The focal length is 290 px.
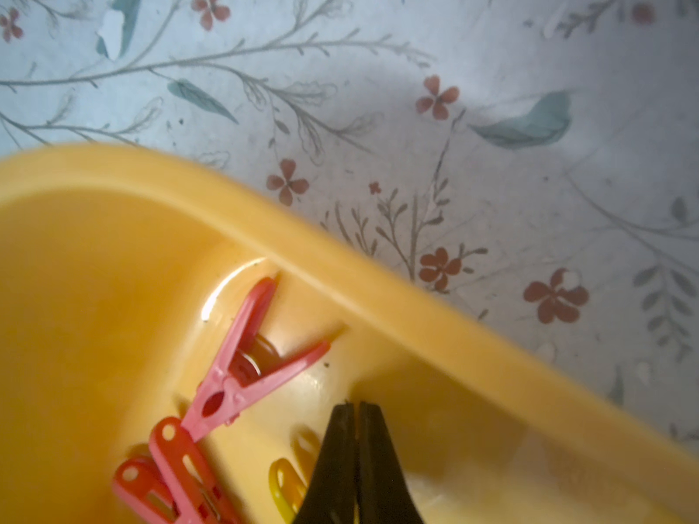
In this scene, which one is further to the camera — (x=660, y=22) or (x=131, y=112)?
(x=131, y=112)

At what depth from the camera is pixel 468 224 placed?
9.3 centimetres

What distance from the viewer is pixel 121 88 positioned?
0.11 meters

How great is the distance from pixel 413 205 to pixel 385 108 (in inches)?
1.21

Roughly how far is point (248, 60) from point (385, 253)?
0.08m

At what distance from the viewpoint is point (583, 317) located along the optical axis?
89 millimetres

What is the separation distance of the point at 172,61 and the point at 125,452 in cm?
13.9

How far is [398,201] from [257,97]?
61 millimetres

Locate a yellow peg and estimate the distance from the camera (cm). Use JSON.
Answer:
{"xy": [285, 488], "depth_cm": 10.7}

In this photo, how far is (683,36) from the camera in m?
0.08

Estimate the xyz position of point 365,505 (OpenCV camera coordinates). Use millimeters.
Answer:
(3, 48, 63)

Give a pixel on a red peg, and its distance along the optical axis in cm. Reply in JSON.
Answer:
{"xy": [249, 358], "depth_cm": 10.4}

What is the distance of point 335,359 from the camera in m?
0.10

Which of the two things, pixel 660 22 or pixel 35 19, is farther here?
pixel 35 19

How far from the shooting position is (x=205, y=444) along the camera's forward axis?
11.3 cm

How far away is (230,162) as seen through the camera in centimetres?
10.7

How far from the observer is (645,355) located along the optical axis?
0.09m

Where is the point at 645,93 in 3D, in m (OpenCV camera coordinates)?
(0.085, -0.045, 0.081)
